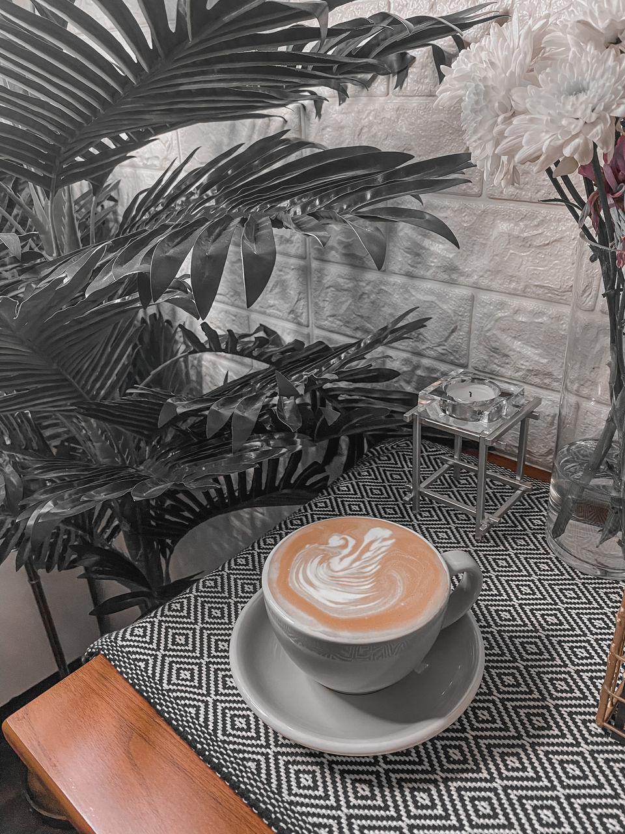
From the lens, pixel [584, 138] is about 20 inches away.
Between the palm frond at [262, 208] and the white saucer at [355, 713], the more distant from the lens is the palm frond.
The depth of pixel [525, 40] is 21 inches.
